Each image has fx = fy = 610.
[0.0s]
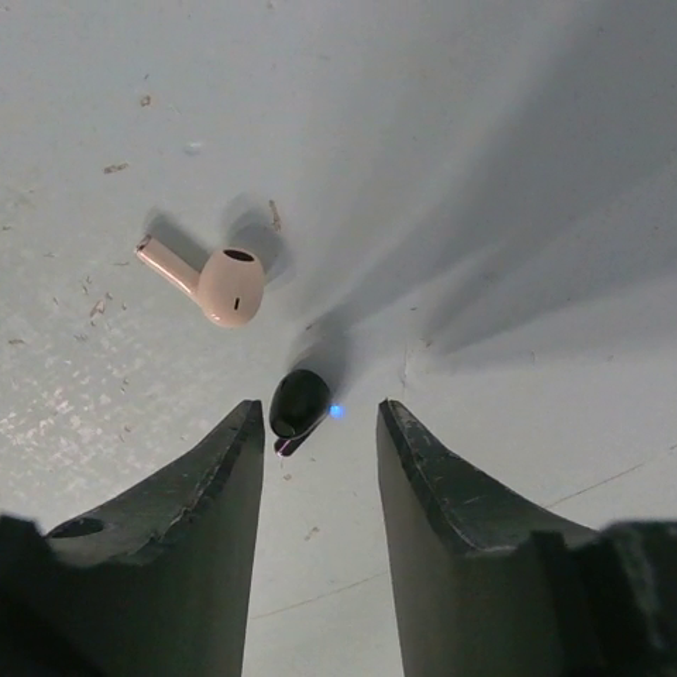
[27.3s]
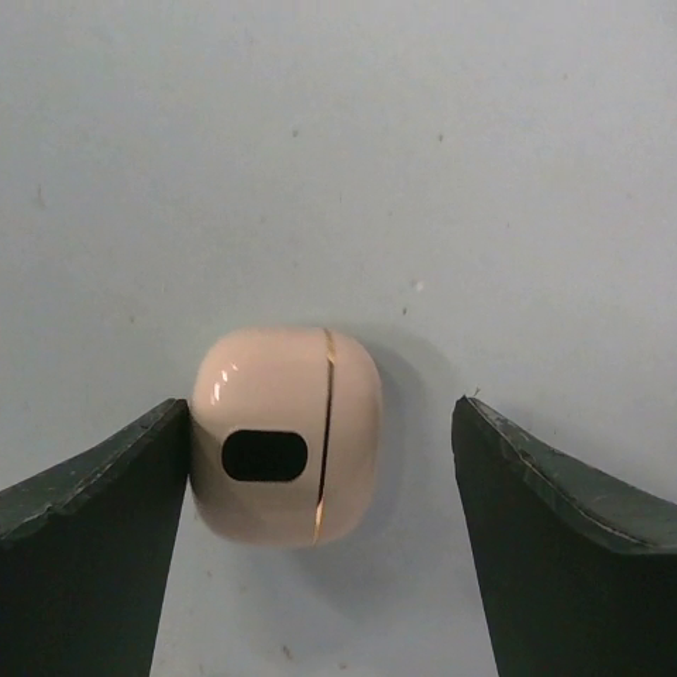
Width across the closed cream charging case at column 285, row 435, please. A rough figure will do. approx. 4 cm
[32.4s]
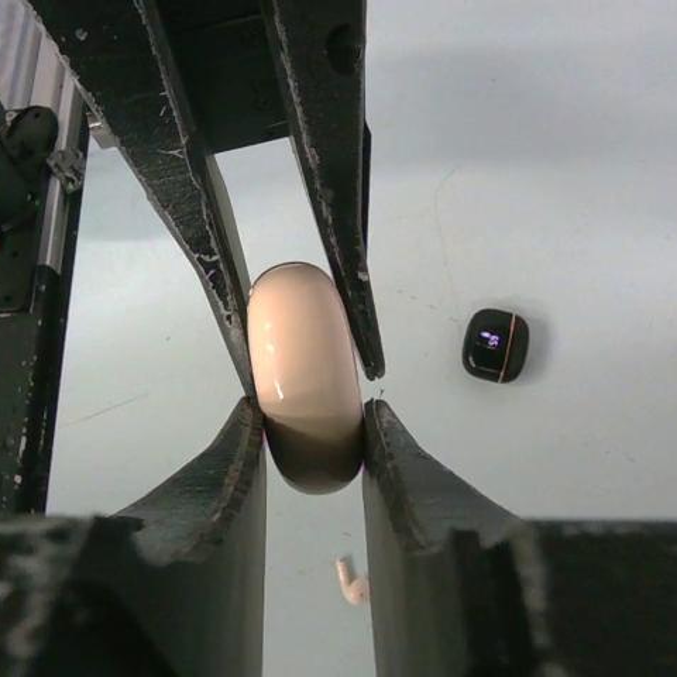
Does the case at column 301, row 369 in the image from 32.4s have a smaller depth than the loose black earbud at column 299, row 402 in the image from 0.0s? yes
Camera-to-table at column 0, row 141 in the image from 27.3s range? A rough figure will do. approx. 13 cm
